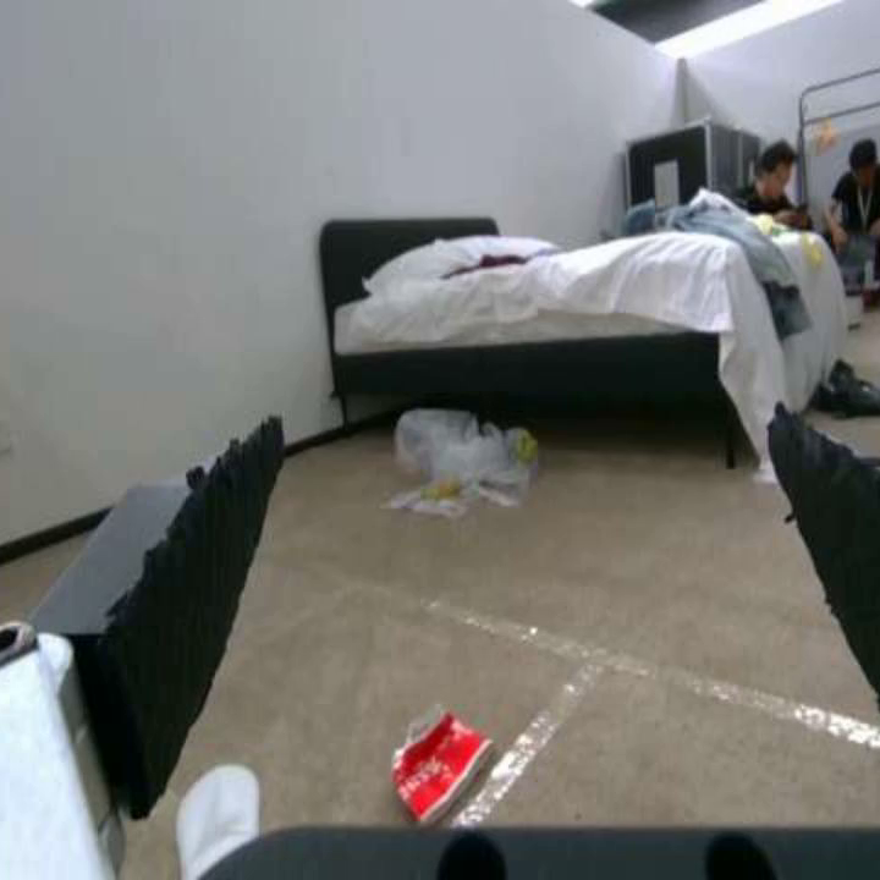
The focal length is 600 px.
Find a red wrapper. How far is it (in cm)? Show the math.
Pixel: (440, 764)
Opposite edges: (405, 808), (461, 721)
Span in the image = √((461 - 405)² + (808 - 721)²) = 103 px
Actual span ≈ 14.7 cm
Distance = focal length × actual span / span in the image = 600 × 14.7 / 103 = 85.6 cm
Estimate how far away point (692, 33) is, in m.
6.072
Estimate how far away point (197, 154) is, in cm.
251.7
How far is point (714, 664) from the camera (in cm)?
100.5
